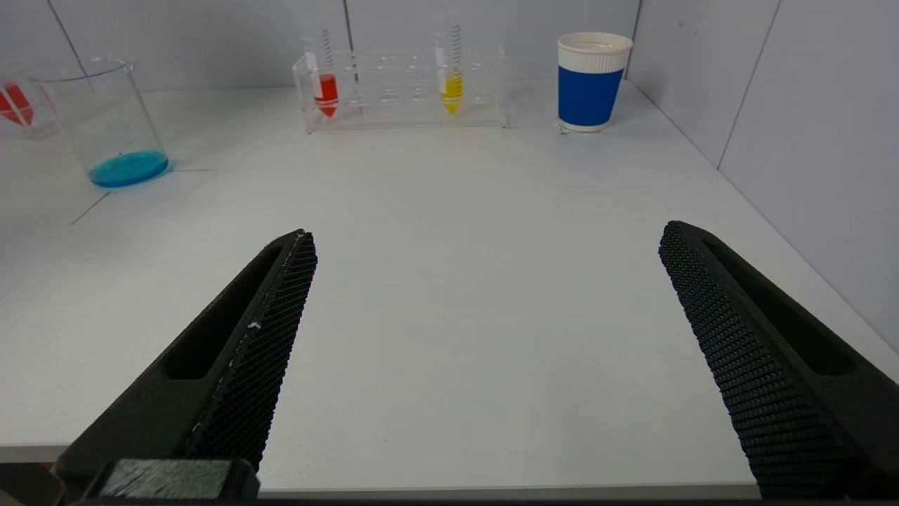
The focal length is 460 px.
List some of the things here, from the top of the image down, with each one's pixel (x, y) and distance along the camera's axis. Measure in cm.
1. clear centrifuge tube: [317, 40], 48.7 cm
2. clear centrifuge tube: [448, 48], 49.1 cm
3. blue and white paper cup: [592, 65], 46.5 cm
4. clear test tube rack: [399, 88], 62.0 cm
5. clear beaker: [97, 102], 40.3 cm

